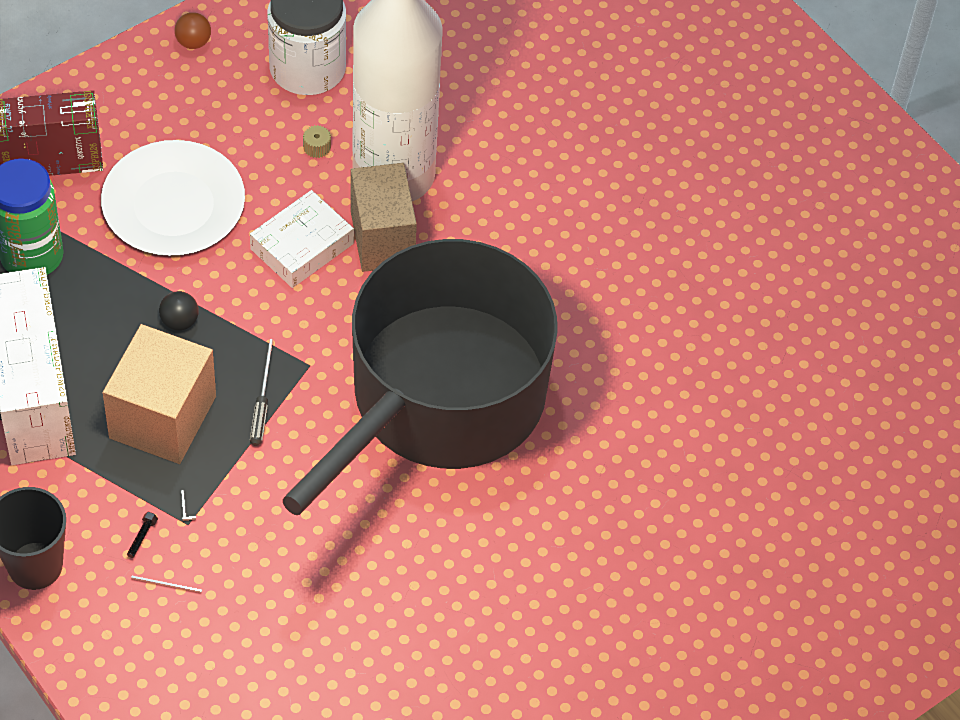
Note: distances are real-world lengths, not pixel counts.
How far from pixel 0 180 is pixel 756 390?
78.5cm

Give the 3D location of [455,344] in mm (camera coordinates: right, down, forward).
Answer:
(-25, -16, 2640)

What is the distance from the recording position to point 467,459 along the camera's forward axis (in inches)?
100.45

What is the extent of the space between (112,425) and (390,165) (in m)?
0.398

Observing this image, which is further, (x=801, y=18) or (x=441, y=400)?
(x=801, y=18)

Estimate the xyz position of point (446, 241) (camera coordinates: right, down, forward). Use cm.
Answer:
(-3.3, -11.7, 257.3)

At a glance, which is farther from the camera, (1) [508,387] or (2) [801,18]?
(2) [801,18]

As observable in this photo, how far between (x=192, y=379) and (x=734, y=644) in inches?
22.75

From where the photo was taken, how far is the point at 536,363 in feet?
8.634

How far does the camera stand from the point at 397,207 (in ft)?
8.668

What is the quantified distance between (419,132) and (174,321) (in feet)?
1.030

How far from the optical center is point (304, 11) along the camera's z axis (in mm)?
2727

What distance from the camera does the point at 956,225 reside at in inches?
108.46

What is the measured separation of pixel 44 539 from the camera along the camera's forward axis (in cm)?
248.9

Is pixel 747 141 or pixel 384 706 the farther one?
pixel 747 141

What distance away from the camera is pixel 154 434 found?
2.521 meters

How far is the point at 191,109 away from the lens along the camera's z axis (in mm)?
2793
